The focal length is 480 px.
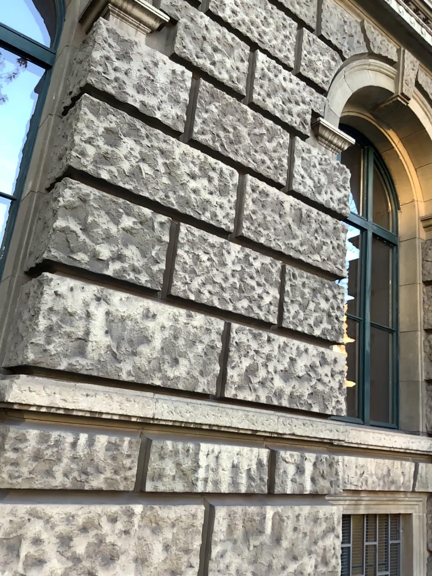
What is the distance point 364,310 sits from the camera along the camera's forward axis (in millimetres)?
4863

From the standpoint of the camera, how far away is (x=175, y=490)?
2.51 metres

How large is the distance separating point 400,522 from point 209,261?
3032 millimetres

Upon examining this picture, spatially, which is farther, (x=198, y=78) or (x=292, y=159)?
(x=292, y=159)

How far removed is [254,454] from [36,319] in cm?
148

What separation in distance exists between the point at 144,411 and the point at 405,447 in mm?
2765

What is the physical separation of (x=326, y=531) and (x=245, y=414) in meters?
0.99

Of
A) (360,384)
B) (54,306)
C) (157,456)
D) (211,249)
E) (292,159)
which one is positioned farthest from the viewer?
(360,384)

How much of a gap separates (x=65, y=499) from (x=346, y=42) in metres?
4.27

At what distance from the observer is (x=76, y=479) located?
2178 mm

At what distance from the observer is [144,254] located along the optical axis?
2.61 metres

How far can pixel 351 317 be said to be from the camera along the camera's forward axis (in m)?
4.67

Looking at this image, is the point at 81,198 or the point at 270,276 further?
the point at 270,276

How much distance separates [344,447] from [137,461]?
1756 mm

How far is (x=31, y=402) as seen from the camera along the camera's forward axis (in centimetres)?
213

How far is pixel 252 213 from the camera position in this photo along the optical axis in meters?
3.17

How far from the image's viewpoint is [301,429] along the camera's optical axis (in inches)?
122

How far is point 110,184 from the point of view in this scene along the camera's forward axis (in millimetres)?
2576

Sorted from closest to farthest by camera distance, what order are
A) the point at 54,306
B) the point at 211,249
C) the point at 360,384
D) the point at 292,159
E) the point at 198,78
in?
1. the point at 54,306
2. the point at 211,249
3. the point at 198,78
4. the point at 292,159
5. the point at 360,384

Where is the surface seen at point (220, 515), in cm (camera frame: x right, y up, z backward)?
(3, -128, -262)

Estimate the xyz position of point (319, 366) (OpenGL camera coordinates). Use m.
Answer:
(0.72, -0.59, -3.31)

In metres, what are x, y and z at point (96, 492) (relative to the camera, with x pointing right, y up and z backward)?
(-0.56, -0.99, -2.25)
